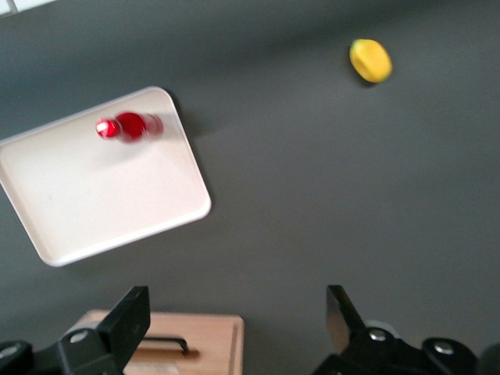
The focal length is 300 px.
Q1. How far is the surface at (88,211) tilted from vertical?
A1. About 90°

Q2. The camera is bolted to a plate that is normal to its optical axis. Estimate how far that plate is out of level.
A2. About 11°

